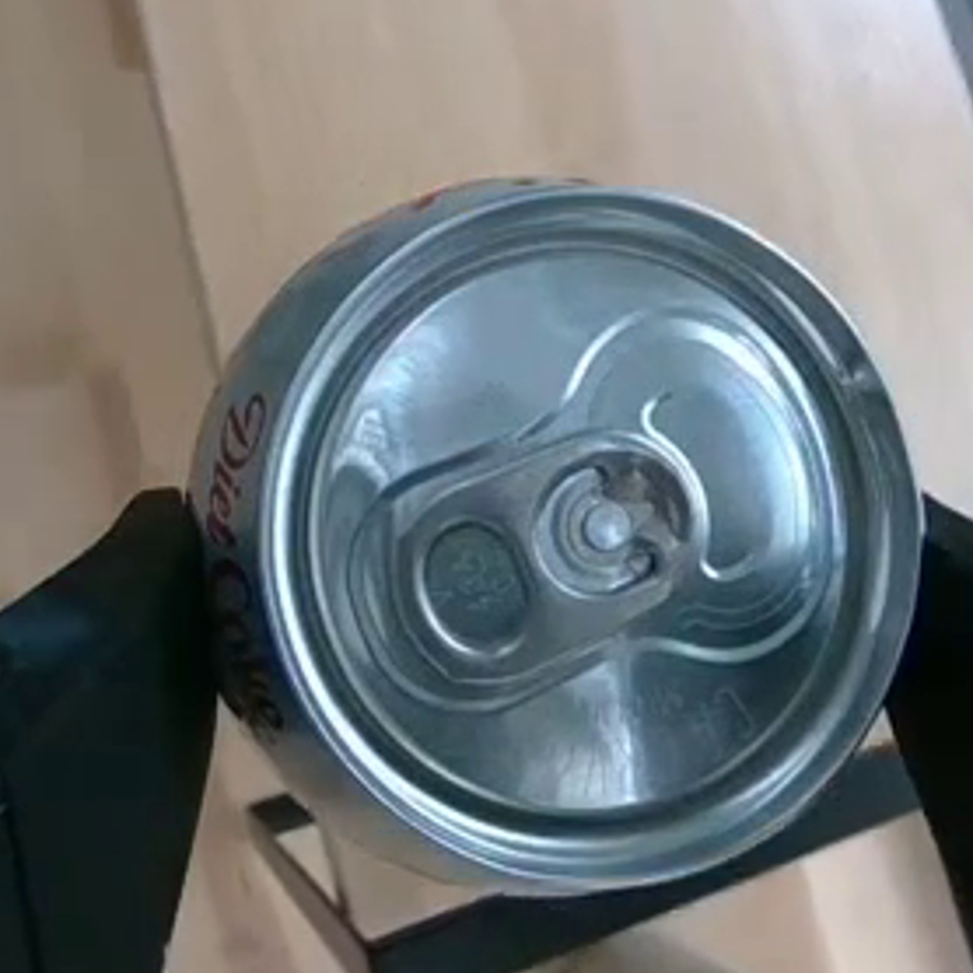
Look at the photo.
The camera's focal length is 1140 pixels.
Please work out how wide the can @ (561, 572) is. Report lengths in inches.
2.3

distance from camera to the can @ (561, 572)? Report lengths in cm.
9.1

